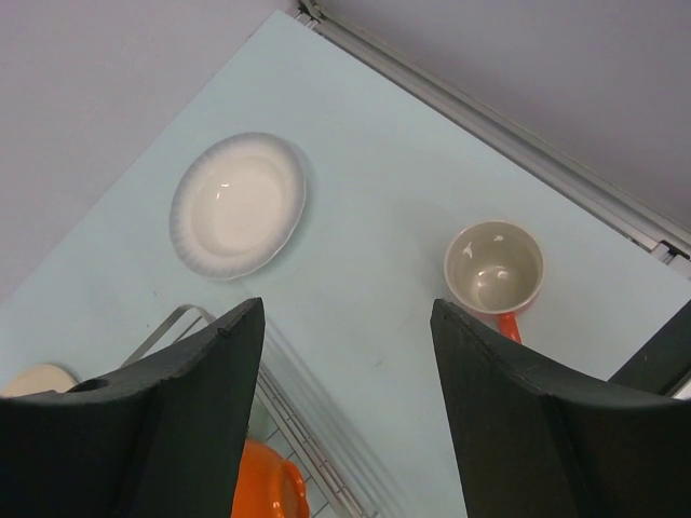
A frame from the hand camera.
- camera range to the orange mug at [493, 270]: 445 mm
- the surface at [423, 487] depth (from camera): 416 mm
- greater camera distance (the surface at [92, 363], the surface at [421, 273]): the surface at [92, 363]
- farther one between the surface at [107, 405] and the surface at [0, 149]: the surface at [0, 149]
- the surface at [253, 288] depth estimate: 548 mm
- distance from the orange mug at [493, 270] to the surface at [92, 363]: 566 mm
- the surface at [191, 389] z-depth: 85 mm
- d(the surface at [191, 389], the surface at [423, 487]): 399 mm
